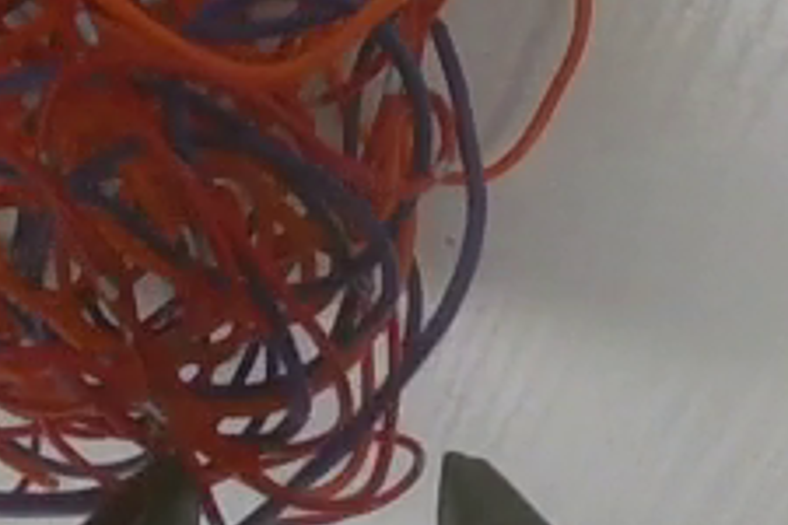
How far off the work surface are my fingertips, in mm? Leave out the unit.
54
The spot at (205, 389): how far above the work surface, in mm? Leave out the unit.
39
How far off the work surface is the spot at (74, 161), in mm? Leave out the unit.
42
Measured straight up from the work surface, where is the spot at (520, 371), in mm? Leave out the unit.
0
